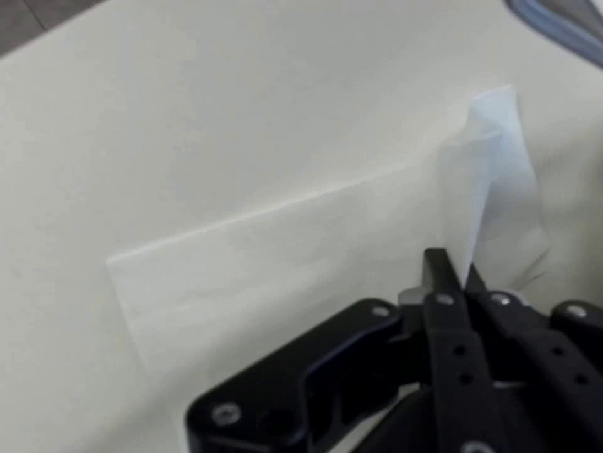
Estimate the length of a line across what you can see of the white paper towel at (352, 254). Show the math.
Actual size ≈ 17.0 cm
Opposite edges: (138, 348), (534, 175)
Size in pixels = √((534 - 138)² + (348 - 175)²) = 432 px
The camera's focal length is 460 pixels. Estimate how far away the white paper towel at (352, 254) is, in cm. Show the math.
Distance from the camera = focal length × actual size / size in pixels = 460 × 17.0 / 432 = 18.1 cm
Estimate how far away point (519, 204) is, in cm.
19.4
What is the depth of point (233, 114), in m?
0.168
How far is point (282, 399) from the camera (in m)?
0.090
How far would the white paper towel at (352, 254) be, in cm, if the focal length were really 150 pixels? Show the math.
Distance from the camera = focal length × actual size / size in pixels = 150 × 17.0 / 432 = 5.9 cm
